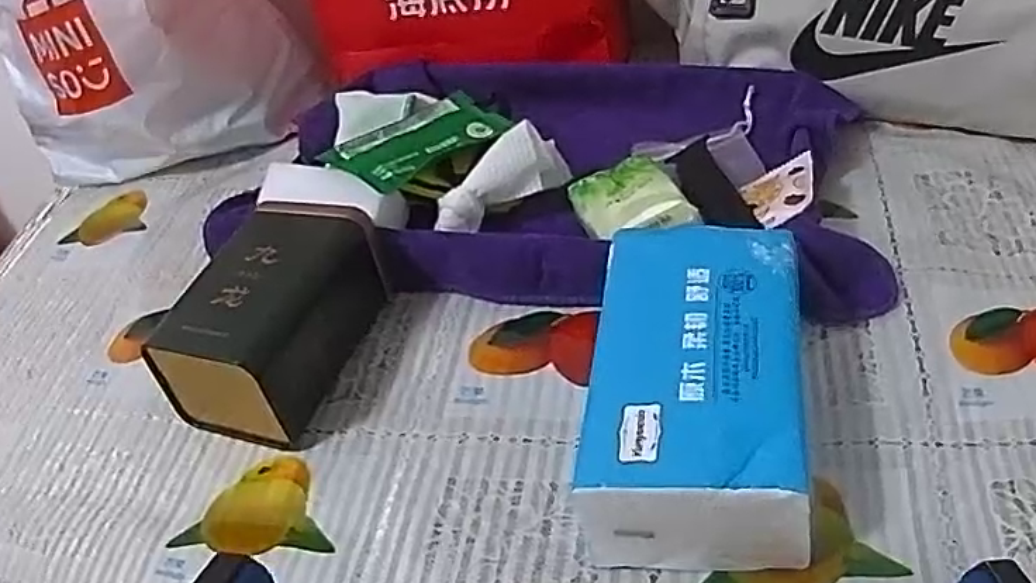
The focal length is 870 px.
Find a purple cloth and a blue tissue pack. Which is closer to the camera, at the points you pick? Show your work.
Purple cloth: at (529, 252), depth ≈ 45.3 cm
Blue tissue pack: at (694, 424), depth ≈ 32.3 cm
Compare the depths: 32.3 < 45.3
Closer to the camera: blue tissue pack
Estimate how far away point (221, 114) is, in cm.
59.8
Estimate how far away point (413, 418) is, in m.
0.418
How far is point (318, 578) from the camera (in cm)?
35.1
